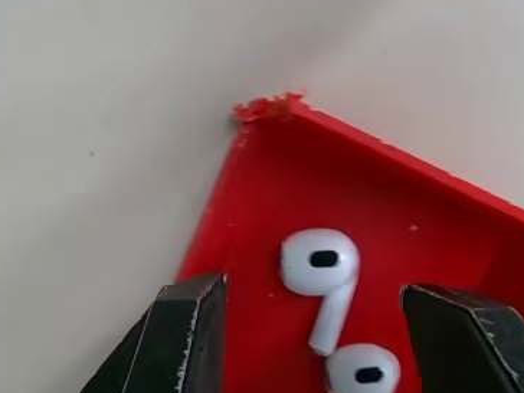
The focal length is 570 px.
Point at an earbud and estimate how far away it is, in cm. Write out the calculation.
Pixel: (320, 261)
Endpoints: (320, 229), (320, 353)
Span in the image = 353 − 229 = 124 px
Real span ≈ 2.9 cm
Depth = focal length × real span ÷ span in the image = 570 × 2.9 ÷ 124 = 13.3 cm
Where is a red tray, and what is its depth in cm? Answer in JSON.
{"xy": [301, 172], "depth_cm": 12.3}
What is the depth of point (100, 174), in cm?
12.0
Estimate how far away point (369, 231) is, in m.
0.128
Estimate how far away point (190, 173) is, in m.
0.123
